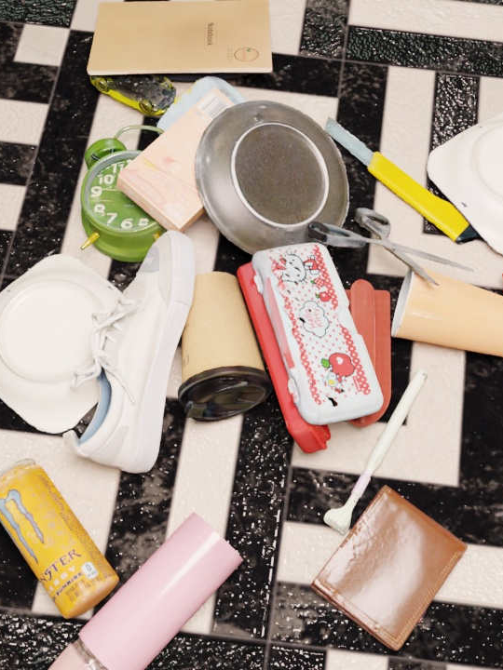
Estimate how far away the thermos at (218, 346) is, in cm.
85.1
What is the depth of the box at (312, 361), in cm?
83.1
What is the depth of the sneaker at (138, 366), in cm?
83.0
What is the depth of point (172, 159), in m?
0.89
